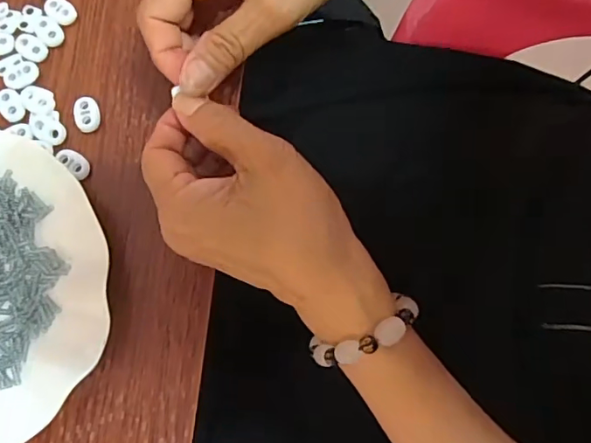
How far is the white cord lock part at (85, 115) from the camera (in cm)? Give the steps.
Edge pixels: (86, 96), (86, 134)
Real span ≈ 2.4 cm
Span in pixels = 134 - 96 = 38 px
Focal length ≈ 520 px
Depth = focal length · real span / span in pixels = 520 · 2.4 / 38 = 32.8 cm
